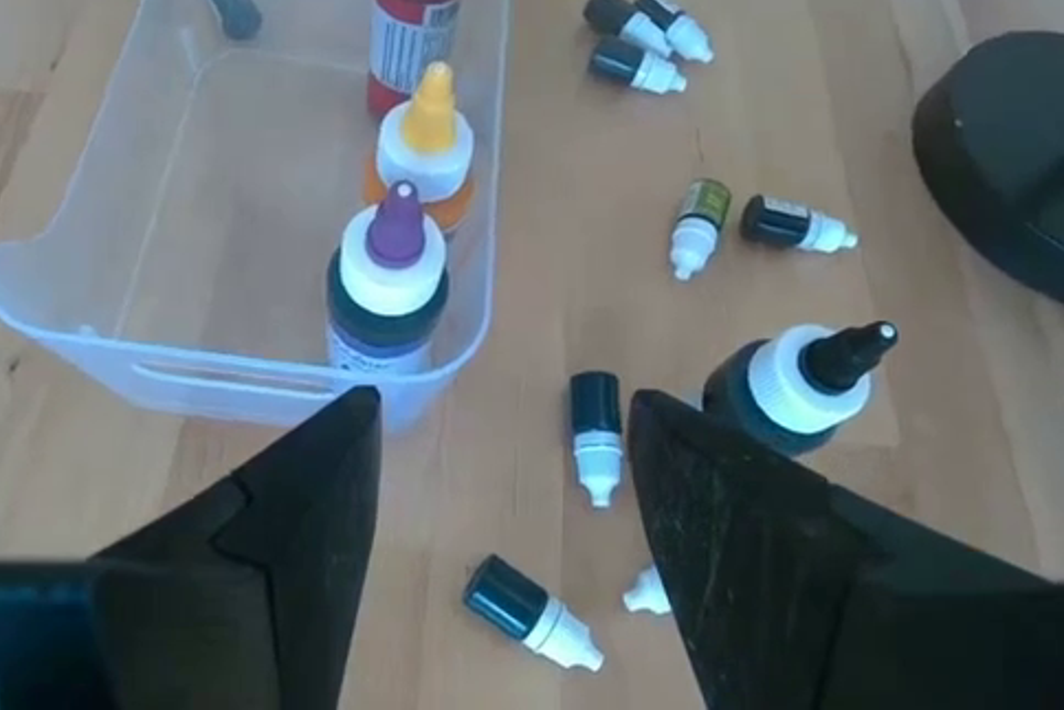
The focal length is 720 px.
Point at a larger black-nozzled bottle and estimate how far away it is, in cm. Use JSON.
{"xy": [788, 390], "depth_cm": 18.8}
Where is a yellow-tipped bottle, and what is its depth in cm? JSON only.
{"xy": [427, 135], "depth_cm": 19.4}
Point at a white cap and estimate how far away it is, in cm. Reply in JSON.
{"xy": [643, 598], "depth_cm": 23.9}
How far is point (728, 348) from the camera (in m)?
0.297
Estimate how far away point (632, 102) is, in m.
0.351
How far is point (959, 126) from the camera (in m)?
0.333
